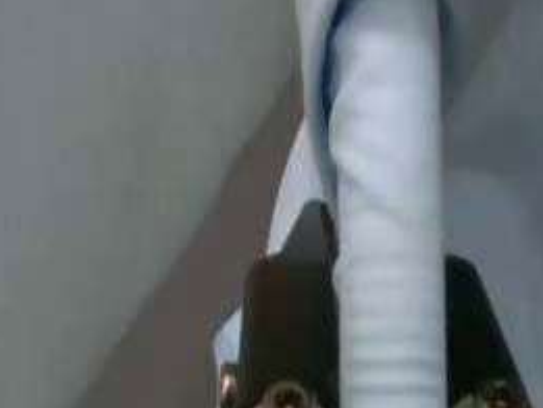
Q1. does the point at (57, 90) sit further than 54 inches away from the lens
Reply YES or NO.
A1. NO

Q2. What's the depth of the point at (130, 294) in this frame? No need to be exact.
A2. 28 inches

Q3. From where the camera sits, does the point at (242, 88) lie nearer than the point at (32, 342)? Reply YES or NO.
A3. NO

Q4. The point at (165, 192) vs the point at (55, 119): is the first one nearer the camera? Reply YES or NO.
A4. NO

